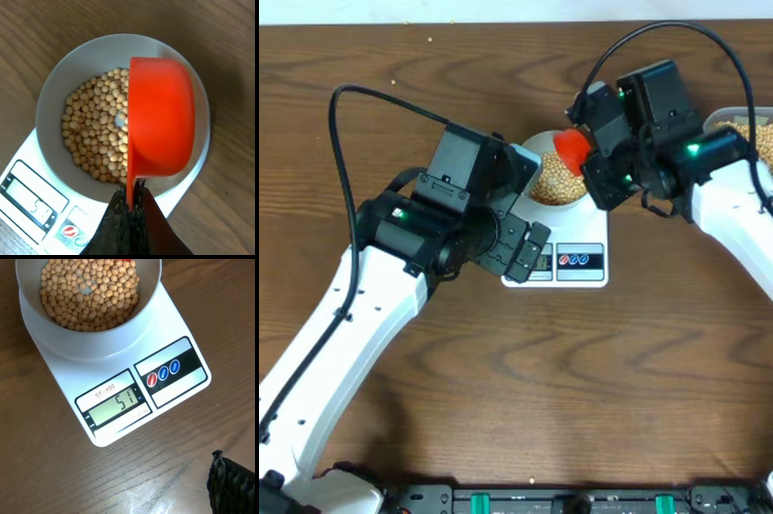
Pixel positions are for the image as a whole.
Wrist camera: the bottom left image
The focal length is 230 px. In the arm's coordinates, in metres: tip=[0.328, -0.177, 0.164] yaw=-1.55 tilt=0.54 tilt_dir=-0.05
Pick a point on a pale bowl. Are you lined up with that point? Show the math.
Pale bowl: pixel (84, 341)
Where the gripper would land: (93, 432)
Error right in the picture ≈ -0.010 m
Error up in the picture ≈ 0.086 m
Picture right, in the arm's axes = (cos(yaw), sin(yaw)) = (cos(-1.55), sin(-1.55)) = (0.021, -1.000)
Picture up, in the arm's axes = (-sin(yaw), cos(yaw)) = (1.000, 0.021)
Move = error right × picture right + error up × picture up = -0.010 × (0.021, -1.000) + 0.086 × (1.000, 0.021) = (0.086, 0.012) m
Target = tip + move = (0.328, -0.177) + (0.086, 0.012) = (0.414, -0.165) m
Length of the move = √(0.086² + 0.012²) = 0.087 m
Lined up (within 0.02 m)? 0.087 ≥ 0.02, so no
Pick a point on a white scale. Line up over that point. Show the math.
White scale: pixel (179, 382)
Where the gripper would land: (93, 432)
Error right in the picture ≈ 0.092 m
Error up in the picture ≈ 0.054 m
Picture right, in the arm's axes = (cos(yaw), sin(yaw)) = (cos(-1.55), sin(-1.55)) = (0.021, -1.000)
Picture up, in the arm's axes = (-sin(yaw), cos(yaw)) = (1.000, 0.021)
Move = error right × picture right + error up × picture up = 0.092 × (0.021, -1.000) + 0.054 × (1.000, 0.021) = (0.056, -0.091) m
Target = tip + move = (0.328, -0.177) + (0.056, -0.091) = (0.384, -0.268) m
Length of the move = √(0.056² + (-0.091)²) = 0.107 m
Lined up before moving (within 0.02 m)? 0.107 ≥ 0.02, so no
